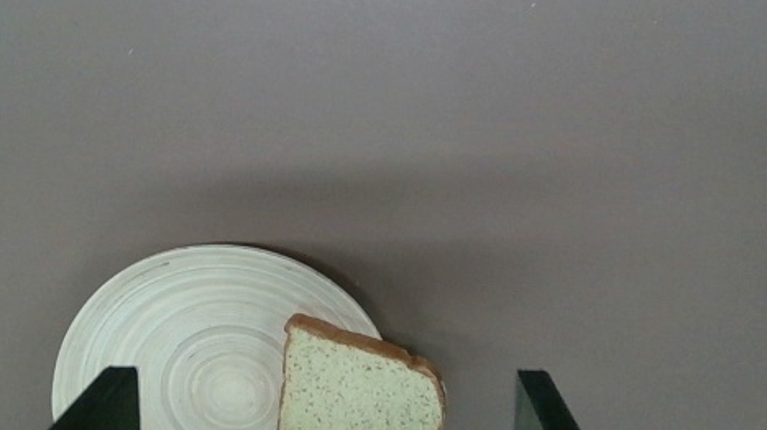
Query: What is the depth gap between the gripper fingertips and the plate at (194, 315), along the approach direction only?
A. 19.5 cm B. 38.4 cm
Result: B
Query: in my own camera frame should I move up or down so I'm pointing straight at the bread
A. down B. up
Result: A
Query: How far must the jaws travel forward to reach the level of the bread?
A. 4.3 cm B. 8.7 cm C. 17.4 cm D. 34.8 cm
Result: D
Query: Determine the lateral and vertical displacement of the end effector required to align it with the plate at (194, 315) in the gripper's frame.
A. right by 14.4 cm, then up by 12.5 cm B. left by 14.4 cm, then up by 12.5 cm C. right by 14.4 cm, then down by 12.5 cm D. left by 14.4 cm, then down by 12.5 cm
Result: D
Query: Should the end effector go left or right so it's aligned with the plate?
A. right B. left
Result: B
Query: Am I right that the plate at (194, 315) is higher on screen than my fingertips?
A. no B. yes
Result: B
